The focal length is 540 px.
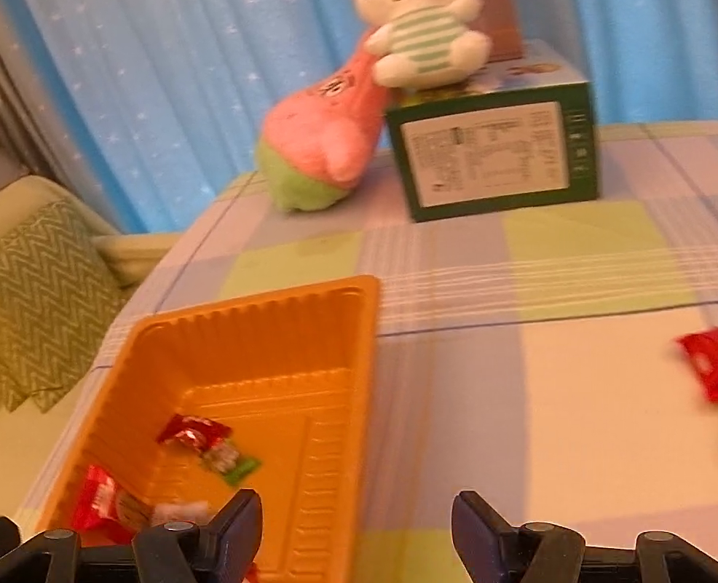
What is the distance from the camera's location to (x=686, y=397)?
0.309 metres

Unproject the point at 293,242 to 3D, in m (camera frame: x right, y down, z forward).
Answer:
(-0.074, -0.057, 0.616)

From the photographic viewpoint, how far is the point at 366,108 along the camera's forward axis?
2.057ft

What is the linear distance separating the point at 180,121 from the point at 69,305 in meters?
0.498

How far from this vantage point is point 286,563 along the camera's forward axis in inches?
11.57

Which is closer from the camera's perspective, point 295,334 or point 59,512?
point 59,512

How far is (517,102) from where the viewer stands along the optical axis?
485 millimetres

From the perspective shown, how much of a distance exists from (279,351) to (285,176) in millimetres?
276

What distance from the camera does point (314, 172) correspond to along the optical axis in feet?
1.998

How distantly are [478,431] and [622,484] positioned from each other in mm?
102

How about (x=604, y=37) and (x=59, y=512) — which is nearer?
(x=59, y=512)

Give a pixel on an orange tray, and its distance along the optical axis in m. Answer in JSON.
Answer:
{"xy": [359, 335], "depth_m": 0.350}

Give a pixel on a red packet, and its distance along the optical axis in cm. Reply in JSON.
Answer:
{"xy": [716, 366], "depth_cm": 30.2}

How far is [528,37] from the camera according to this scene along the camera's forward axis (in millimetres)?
687

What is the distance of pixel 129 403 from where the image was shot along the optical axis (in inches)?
15.37

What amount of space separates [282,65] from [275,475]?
31.25 inches

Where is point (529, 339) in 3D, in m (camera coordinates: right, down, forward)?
(0.127, 0.034, 0.393)

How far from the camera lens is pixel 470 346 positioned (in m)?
0.406
